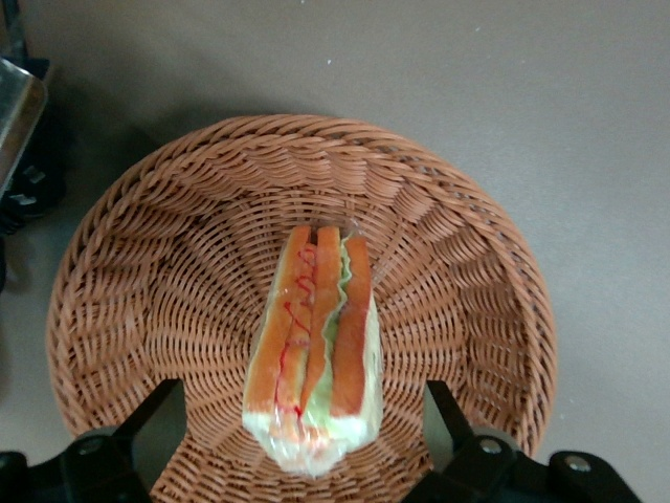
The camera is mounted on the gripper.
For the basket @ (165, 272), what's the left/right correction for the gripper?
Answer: left: 0.100 m
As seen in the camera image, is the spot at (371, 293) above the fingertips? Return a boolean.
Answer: true
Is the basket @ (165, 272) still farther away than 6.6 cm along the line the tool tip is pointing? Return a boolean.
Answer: true
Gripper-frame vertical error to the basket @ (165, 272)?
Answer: up: 0.024 m
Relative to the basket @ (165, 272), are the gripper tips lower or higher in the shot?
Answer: lower
